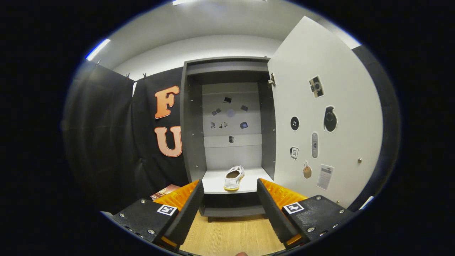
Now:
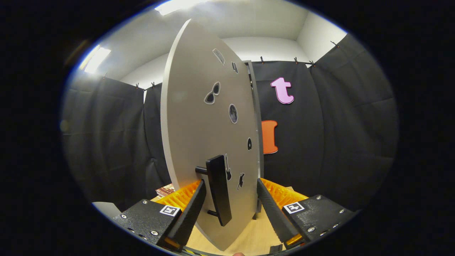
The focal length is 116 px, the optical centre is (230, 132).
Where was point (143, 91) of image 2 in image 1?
[133, 83]
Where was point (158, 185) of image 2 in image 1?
[149, 189]
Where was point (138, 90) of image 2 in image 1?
[128, 81]
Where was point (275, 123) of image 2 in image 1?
hidden
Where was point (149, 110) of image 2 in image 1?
[138, 103]
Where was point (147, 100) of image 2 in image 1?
[136, 92]
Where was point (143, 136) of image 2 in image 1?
[131, 133]
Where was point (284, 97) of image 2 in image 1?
hidden
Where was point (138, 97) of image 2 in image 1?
[127, 89]
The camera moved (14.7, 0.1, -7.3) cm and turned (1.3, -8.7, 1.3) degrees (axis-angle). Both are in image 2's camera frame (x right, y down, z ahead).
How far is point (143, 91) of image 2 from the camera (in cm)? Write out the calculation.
Same point in image 1: (133, 83)
Lens distortion: too large to triangulate
Estimated depth ≈ 116.9 cm
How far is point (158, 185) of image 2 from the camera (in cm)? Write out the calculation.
Same point in image 1: (149, 189)
Lens distortion: too large to triangulate
Estimated depth ≈ 112.2 cm
